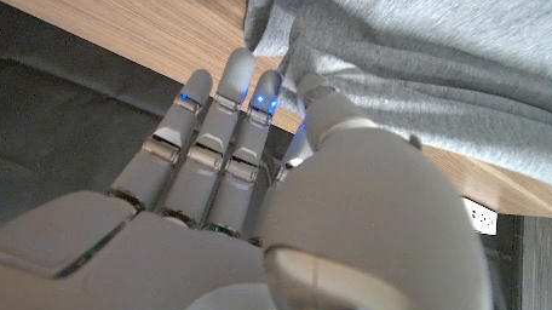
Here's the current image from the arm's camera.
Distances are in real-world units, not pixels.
1. Say how far the spot at column 481, row 208 is from the spot at column 143, row 103. No need to be exact.
624 millimetres
2. Say how far the spot at column 86, row 29 is from the spot at column 494, row 197. No need to be exact.
642 millimetres
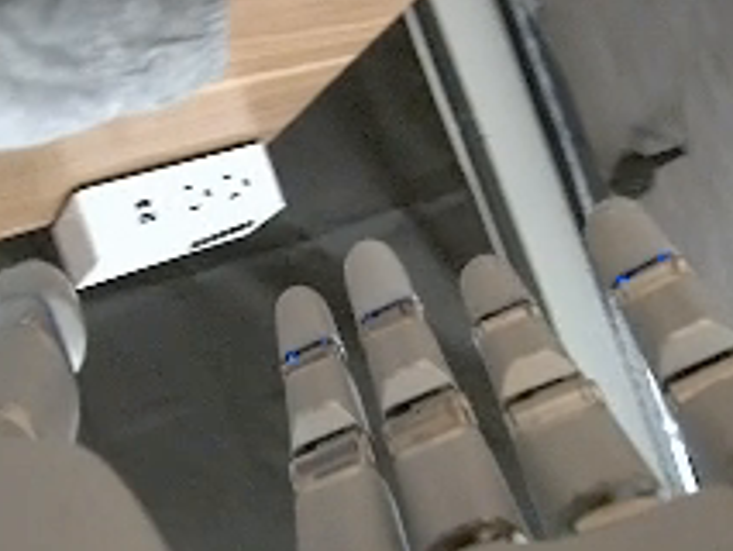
3. Say how far the spot at column 548, row 260 is from the spot at column 511, row 101. No need to be exact.
308 millimetres
4. Say how far the spot at column 507, row 94 is from the spot at column 263, row 463. No need to be exact.
1269 millimetres
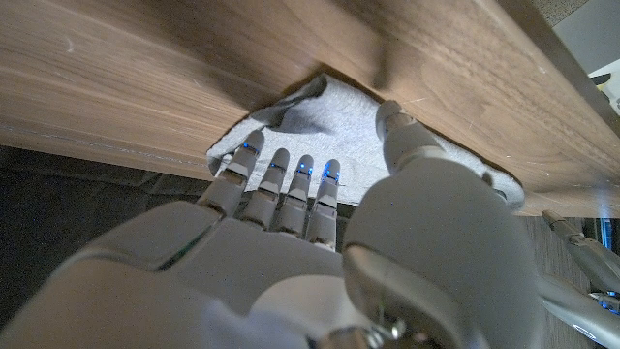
5. Say how far the spot at column 69, row 196 is from the spot at column 547, row 28. No need to be exact.
863 millimetres
6. Say how far the spot at column 111, row 111 is from the spot at column 81, row 57. No need to be exact.
100 millimetres
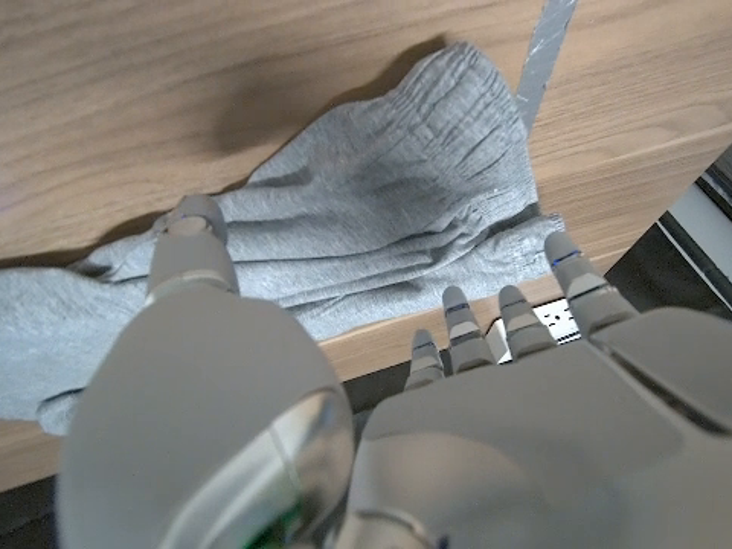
7. Say how far the spot at column 52, row 195 is from the spot at column 292, row 38. No need to be exact.
136 millimetres
8. Say how far the spot at column 44, row 417 is from the spot at column 334, row 153. No need to be exact.
373 millimetres
